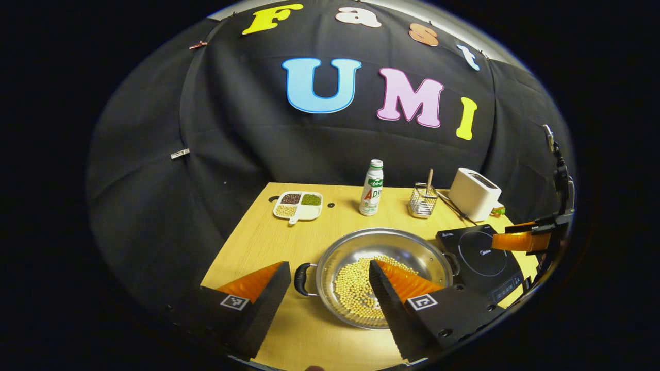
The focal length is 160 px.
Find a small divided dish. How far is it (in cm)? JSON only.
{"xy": [290, 209], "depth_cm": 53.4}
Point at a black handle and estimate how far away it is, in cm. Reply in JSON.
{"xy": [301, 271], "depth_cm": 25.8}
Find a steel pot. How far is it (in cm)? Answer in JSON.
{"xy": [367, 242], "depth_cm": 37.2}
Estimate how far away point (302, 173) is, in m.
0.75
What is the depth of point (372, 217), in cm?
54.0
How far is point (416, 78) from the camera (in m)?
0.54
